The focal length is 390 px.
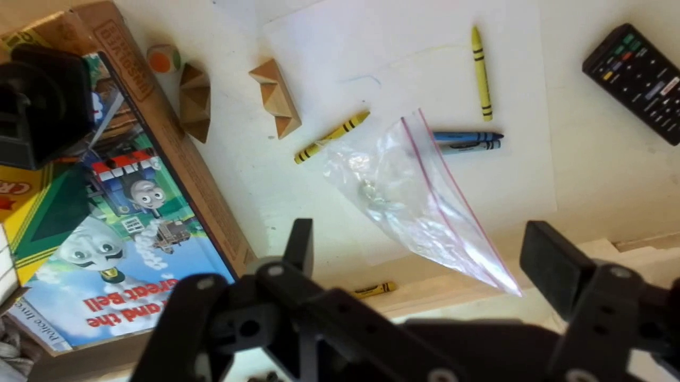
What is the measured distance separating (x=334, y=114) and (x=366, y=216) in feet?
0.393

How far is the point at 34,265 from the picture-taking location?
0.271 metres

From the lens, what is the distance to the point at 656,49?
0.322 meters

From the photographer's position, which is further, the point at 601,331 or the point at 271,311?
the point at 271,311

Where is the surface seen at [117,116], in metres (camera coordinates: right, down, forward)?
(-0.166, -0.056, 0.287)

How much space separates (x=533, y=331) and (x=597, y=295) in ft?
0.065

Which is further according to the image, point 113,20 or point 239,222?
point 239,222

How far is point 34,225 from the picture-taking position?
0.262 meters

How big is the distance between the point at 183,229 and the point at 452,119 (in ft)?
0.865

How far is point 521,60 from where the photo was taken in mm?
338

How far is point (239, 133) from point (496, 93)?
0.784ft

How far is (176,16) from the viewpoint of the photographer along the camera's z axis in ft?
1.015

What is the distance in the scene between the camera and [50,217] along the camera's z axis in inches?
10.92

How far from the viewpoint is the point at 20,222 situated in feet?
0.812

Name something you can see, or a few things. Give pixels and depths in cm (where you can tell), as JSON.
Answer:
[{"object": "blue crayon", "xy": [468, 137], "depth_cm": 36.7}, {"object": "black remote", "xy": [640, 79], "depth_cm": 33.4}, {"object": "clear zip bag", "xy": [404, 196]}]

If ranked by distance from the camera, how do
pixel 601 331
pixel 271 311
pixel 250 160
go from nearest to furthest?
1. pixel 601 331
2. pixel 271 311
3. pixel 250 160

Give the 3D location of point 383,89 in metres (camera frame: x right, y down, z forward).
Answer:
(0.036, -0.092, 0.347)

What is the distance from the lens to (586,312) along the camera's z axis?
0.090 meters
